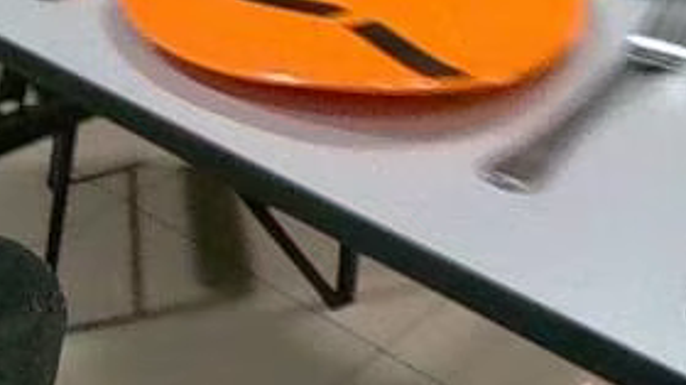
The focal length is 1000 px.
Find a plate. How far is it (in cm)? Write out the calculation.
Location: (366, 8)
Edge pixels: (126, 11), (586, 11)
Apparent size = 586 - 126 = 460 px
Physical size ≈ 20.4 cm
Depth = focal length × physical size / apparent size = 1000 × 20.4 / 460 = 44.3 cm
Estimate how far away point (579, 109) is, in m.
0.392
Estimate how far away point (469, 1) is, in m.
0.465
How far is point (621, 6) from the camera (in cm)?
48.0
